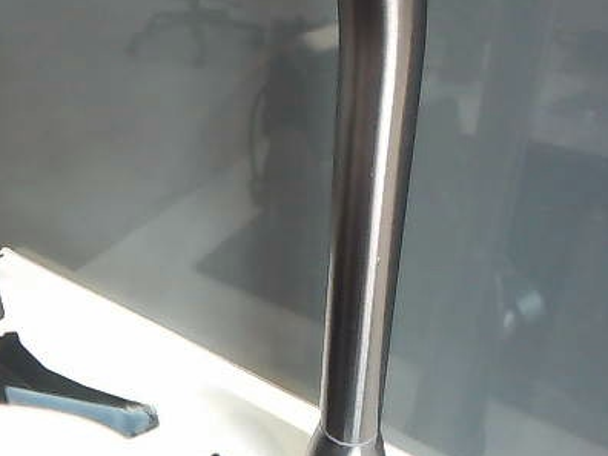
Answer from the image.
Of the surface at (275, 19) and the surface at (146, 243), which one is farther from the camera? The surface at (146, 243).
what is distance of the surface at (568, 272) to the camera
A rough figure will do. 28 cm.
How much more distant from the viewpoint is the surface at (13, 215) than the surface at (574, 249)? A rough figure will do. 23 cm.
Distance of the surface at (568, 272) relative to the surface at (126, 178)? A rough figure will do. 25 cm.
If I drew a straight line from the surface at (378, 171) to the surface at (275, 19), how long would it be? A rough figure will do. 12 cm.
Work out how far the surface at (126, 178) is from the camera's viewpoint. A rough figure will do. 41 cm.
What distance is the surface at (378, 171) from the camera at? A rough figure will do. 21 cm.
